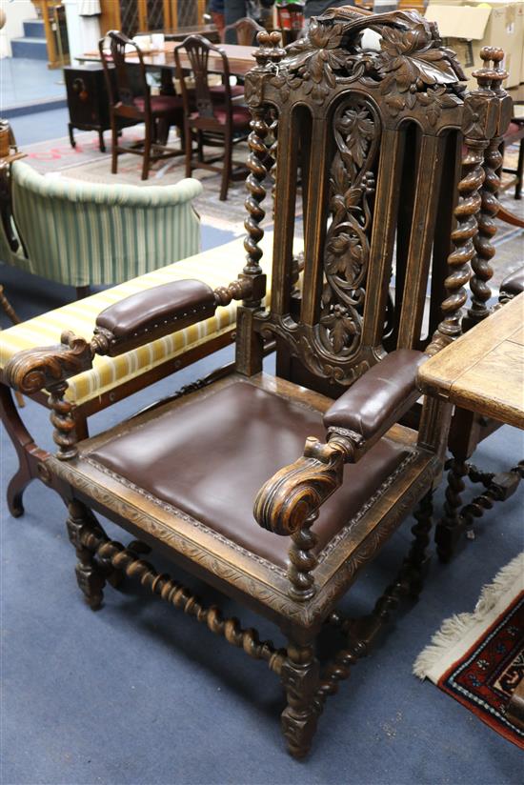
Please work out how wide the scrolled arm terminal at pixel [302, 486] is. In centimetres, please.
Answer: 7 cm
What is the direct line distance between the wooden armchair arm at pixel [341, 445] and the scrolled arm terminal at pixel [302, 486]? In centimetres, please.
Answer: 10 cm
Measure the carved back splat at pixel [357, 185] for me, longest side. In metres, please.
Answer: 0.63 m
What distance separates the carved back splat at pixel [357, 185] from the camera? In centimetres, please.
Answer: 182 cm
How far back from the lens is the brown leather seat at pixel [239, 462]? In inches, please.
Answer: 71 in
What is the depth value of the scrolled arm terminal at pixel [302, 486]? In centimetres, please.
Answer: 150 cm
